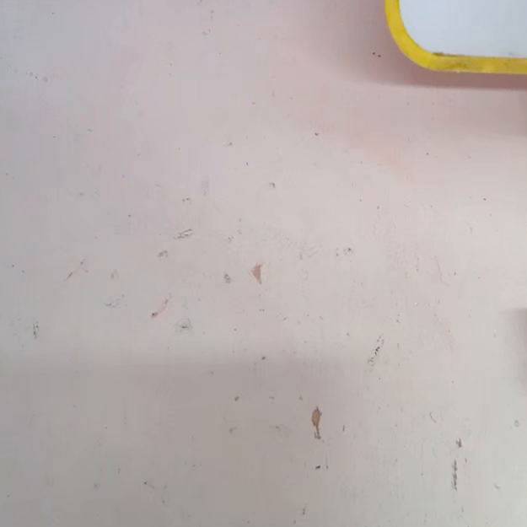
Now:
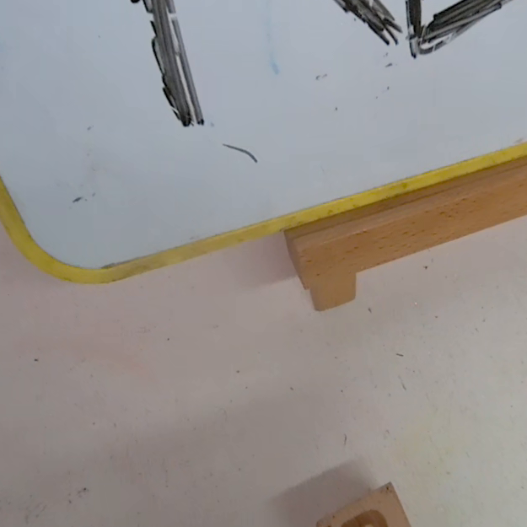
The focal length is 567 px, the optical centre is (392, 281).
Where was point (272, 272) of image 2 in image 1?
[522, 129]
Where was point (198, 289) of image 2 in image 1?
[456, 122]
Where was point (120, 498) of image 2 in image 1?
[377, 266]
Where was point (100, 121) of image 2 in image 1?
out of view
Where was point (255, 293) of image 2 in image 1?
[505, 140]
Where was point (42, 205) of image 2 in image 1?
out of view
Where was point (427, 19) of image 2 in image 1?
out of view
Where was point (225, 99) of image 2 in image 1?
out of view
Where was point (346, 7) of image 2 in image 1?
out of view
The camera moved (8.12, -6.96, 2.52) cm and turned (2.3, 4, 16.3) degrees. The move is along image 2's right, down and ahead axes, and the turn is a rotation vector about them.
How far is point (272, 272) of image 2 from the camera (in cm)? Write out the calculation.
Same point in image 1: (522, 129)
Lens distortion: small, but non-square pixels can throw off triangulation
Depth by eye ≈ 26.8 cm
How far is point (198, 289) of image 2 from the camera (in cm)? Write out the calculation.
Same point in image 1: (456, 122)
Lens distortion: small, but non-square pixels can throw off triangulation
Depth by eye ≈ 26.1 cm
